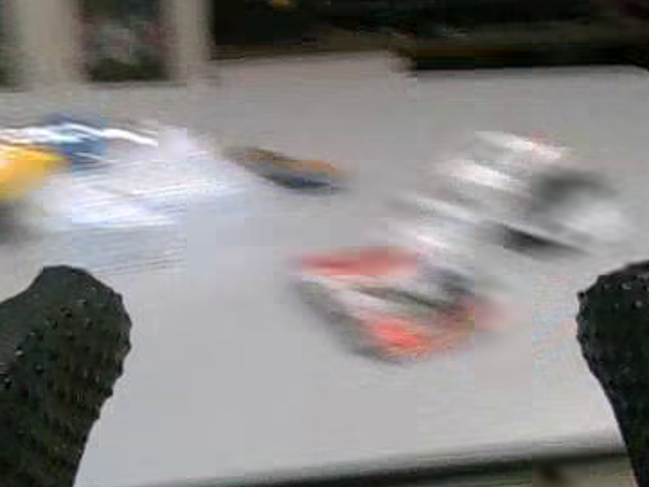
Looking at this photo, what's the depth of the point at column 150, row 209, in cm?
43.8 cm.

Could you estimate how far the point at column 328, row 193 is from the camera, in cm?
51.4 cm.

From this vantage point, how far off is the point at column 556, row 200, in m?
0.425 m.

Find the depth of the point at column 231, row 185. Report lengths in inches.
18.4 in.

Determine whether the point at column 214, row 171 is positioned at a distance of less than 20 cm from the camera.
No.

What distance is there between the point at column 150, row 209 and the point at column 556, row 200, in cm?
24.2 cm.

